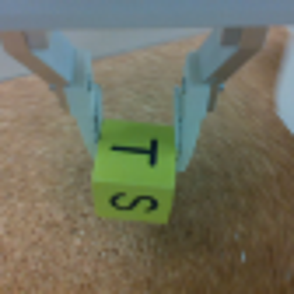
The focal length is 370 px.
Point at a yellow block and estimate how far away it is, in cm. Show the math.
Pixel: (134, 173)
Endpoints: (96, 167), (173, 175)
Span in the image = √((173 - 96)² + (175 - 167)²) = 77 px
True span ≈ 3.4 cm
Distance from the camera = focal length · true span / span in the image = 370 · 3.4 / 77 = 16.3 cm
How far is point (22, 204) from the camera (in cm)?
24.2
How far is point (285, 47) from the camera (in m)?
0.34
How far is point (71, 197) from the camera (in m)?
0.24
